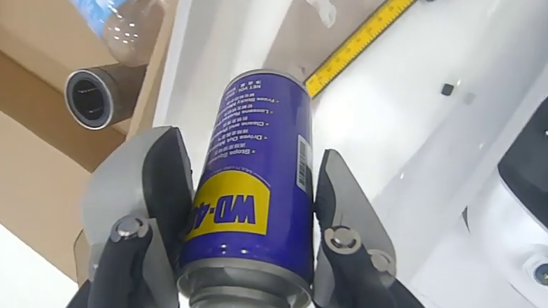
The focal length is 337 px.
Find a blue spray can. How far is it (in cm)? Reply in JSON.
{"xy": [257, 182], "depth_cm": 11.2}
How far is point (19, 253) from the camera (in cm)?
52.7
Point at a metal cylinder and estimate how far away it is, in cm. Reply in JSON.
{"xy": [90, 98], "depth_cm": 29.2}
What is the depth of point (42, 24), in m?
0.351
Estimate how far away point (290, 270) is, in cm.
9.7
